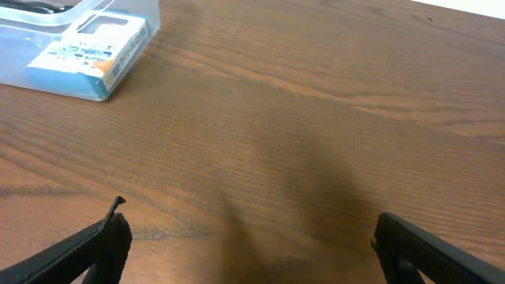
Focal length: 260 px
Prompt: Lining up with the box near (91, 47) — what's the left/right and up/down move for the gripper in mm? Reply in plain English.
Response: 175 mm to the left and 49 mm up, then it's aligned.

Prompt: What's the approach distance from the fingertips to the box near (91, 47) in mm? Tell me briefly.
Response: About 221 mm.

